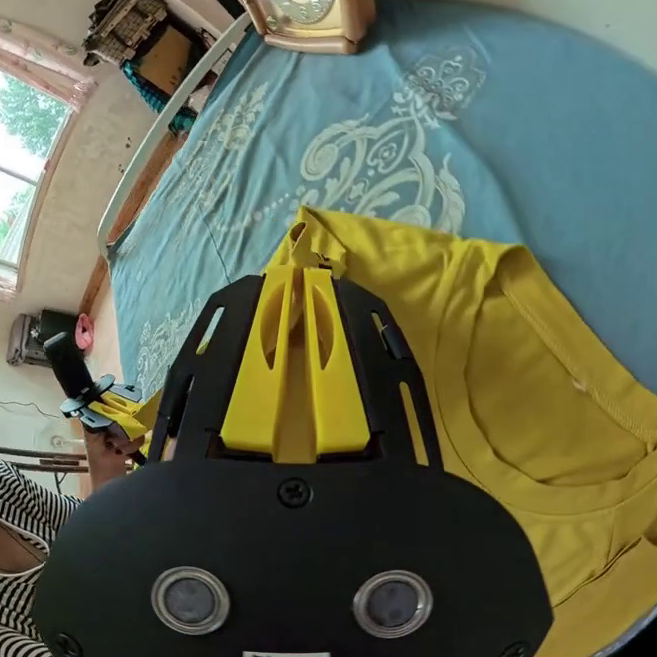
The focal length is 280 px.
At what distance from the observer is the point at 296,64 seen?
1.286ft

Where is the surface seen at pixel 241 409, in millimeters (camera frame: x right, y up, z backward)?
(-21, -21, -68)

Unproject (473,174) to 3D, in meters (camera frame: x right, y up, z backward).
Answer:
(0.145, 0.140, -0.225)

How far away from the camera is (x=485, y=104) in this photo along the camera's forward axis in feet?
0.70

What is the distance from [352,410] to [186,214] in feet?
1.99

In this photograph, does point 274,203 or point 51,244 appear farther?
point 51,244

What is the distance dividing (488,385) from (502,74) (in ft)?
1.08

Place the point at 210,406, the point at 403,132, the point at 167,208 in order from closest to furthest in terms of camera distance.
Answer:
the point at 210,406 → the point at 403,132 → the point at 167,208

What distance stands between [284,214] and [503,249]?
27.8cm

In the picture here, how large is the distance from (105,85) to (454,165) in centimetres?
315.8

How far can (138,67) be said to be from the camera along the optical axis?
106.7cm

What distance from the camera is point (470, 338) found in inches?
8.69

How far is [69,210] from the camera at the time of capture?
2077 mm

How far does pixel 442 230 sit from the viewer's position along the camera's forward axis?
0.24 m

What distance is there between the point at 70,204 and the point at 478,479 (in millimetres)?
3764

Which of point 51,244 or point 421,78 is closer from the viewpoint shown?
point 421,78

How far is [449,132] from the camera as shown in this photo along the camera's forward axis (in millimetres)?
237

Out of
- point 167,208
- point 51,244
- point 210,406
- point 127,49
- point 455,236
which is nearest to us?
point 210,406

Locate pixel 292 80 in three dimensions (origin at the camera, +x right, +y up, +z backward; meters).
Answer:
(-0.057, 0.462, -0.390)

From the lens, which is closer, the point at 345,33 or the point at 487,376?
the point at 487,376

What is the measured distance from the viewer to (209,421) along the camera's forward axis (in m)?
0.06

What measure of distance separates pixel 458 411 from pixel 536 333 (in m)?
0.09

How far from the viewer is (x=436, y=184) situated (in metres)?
0.25
